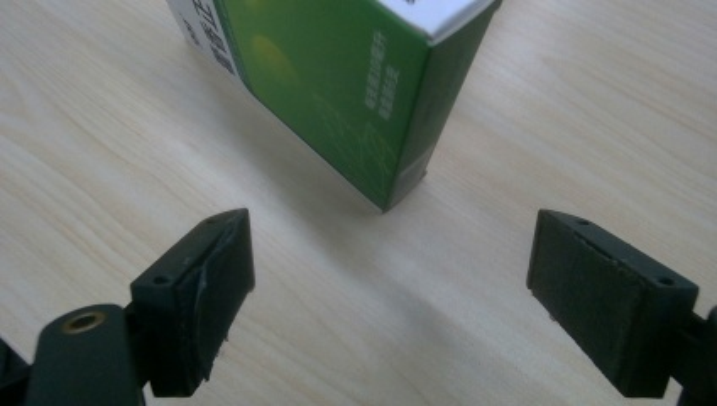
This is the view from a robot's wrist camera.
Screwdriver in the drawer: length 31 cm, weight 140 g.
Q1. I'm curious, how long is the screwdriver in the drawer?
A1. 31 cm

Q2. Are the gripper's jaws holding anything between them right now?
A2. No, nothing

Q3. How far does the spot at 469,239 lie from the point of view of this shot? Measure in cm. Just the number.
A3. 15.9

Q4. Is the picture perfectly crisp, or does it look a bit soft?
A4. A bit soft and blurry

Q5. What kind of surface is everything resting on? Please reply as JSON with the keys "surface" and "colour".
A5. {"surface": "wood-grain tabletop", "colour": "pale beige"}

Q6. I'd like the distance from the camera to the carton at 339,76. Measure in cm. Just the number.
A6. 10.6

